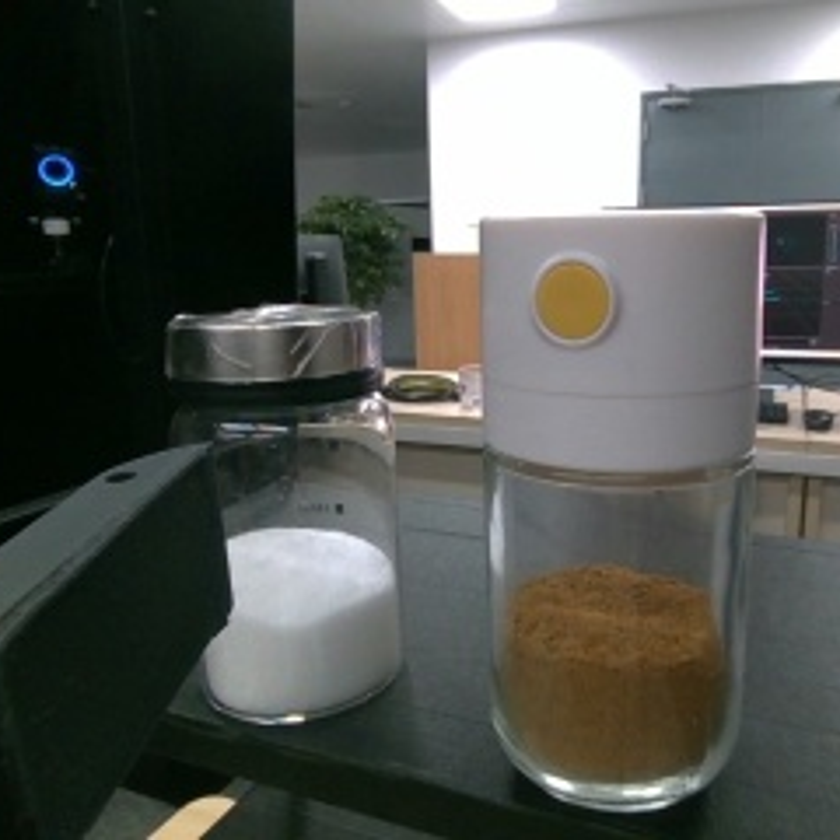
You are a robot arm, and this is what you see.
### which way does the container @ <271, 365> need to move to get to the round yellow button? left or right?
Right

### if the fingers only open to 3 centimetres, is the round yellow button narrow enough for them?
Yes

